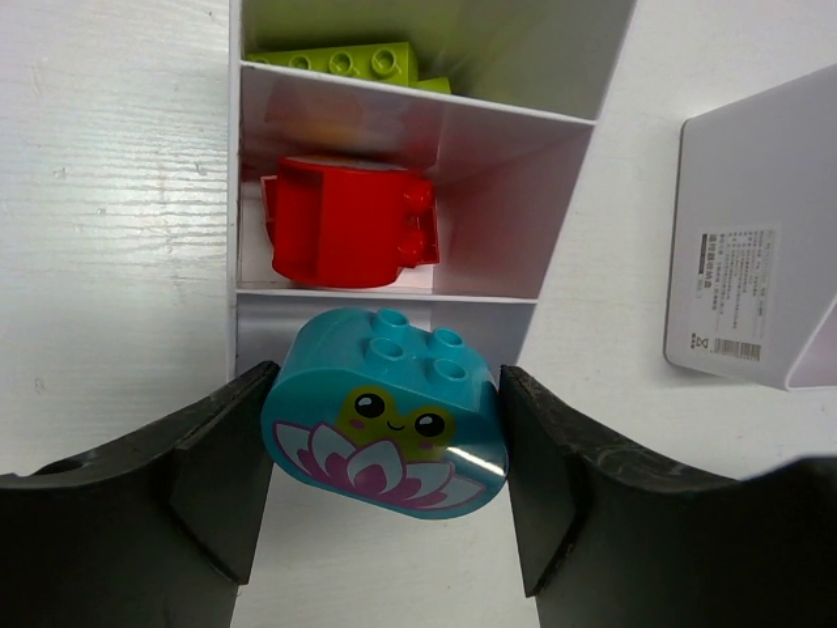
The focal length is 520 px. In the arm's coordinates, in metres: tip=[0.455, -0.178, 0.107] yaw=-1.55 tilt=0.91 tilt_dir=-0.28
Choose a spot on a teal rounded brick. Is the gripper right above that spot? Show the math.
Teal rounded brick: pixel (383, 418)
Spot straight below the gripper: (390, 376)
Offset right in the image ~ -0.012 m
Offset up in the image ~ -0.004 m
Image right, in the arm's axes = (cos(yaw), sin(yaw)) = (cos(-1.55), sin(-1.55)) = (0.021, -1.000)
Image up, in the arm's axes = (-sin(yaw), cos(yaw)) = (1.000, 0.021)
Move = offset right * image right + offset up * image up = -0.012 * (0.021, -1.000) + (-0.004) * (1.000, 0.021) = (-0.004, 0.012) m
New position = tip + move = (0.455, -0.178) + (-0.004, 0.012) = (0.451, -0.166) m
Length of the move = sqrt((-0.004)**2 + 0.012**2) = 0.013 m
Lined up (within 0.02 m)? 0.013 < 0.02, so yes
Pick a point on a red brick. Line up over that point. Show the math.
Red brick: pixel (347, 224)
Spot straight below the gripper: (390, 376)
Offset right in the image ~ -0.014 m
Offset up in the image ~ 0.042 m
Image right, in the arm's axes = (cos(yaw), sin(yaw)) = (cos(-1.55), sin(-1.55)) = (0.021, -1.000)
Image up, in the arm's axes = (-sin(yaw), cos(yaw)) = (1.000, 0.021)
Move = offset right * image right + offset up * image up = -0.014 * (0.021, -1.000) + 0.042 * (1.000, 0.021) = (0.042, 0.015) m
New position = tip + move = (0.455, -0.178) + (0.042, 0.015) = (0.497, -0.163) m
Length of the move = sqrt(0.042**2 + 0.015**2) = 0.045 m
Already lined up (within 0.02 m)? 0.045 >= 0.02, so no
